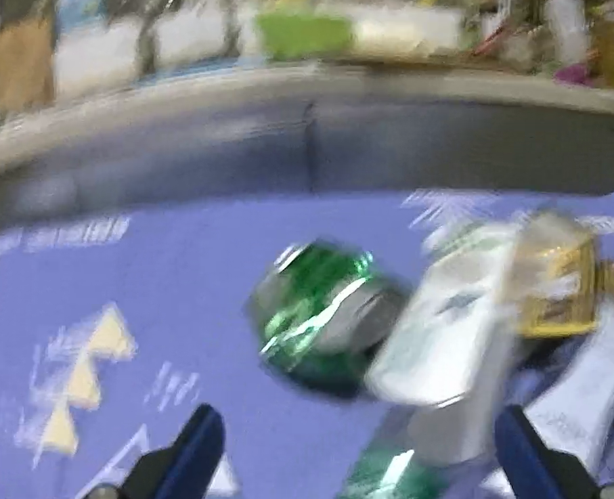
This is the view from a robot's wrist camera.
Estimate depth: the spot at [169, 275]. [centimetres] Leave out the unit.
34.9

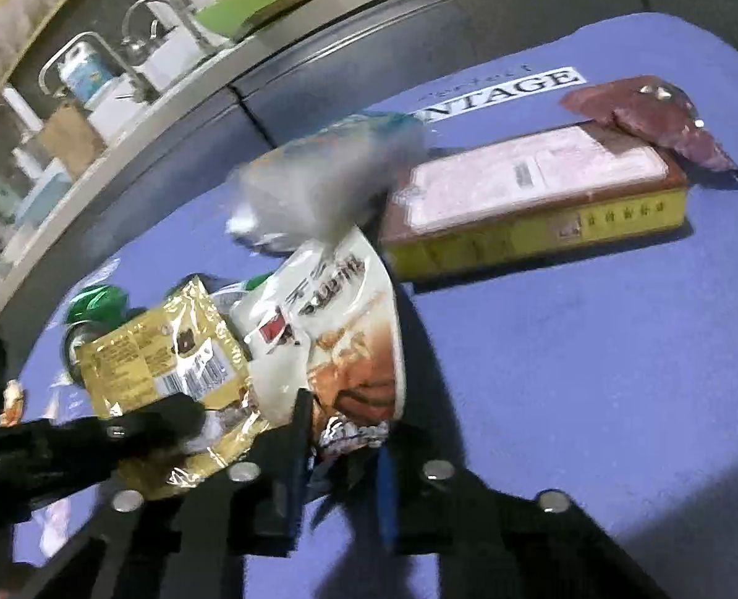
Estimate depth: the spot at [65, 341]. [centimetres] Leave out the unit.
22.4

